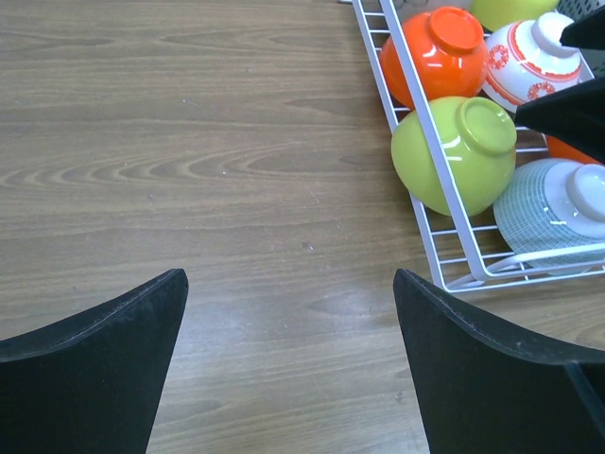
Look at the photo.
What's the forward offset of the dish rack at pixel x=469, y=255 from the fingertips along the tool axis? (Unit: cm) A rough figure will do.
7 centimeters.
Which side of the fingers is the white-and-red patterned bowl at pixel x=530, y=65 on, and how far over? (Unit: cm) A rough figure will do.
23 centimeters to the right.
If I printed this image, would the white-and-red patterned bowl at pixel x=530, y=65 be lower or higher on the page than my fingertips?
Higher.
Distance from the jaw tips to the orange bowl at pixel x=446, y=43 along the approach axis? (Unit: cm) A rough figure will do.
26 centimeters.
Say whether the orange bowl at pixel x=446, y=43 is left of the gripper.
No.
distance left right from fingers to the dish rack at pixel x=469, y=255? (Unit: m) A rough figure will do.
0.12 meters to the right.
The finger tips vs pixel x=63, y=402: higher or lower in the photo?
Higher.
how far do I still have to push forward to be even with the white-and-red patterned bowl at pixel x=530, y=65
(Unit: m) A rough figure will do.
0.28 meters.
